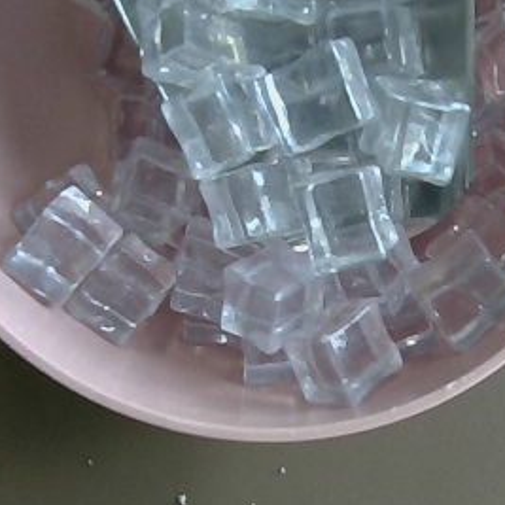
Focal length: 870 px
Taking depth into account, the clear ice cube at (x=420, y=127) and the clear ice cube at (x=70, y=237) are 4.1 inches apart.
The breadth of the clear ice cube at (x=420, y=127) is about 1.0 inches.
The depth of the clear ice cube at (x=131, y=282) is 10.1 inches.
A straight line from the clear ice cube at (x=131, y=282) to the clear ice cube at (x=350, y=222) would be 2.8 inches long.
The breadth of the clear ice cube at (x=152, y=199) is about 1.1 inches.
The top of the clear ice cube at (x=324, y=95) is 3.8 inches above the work surface.
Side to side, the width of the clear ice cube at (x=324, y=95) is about 1.0 inches.
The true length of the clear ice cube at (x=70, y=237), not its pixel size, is 1.2 inches.
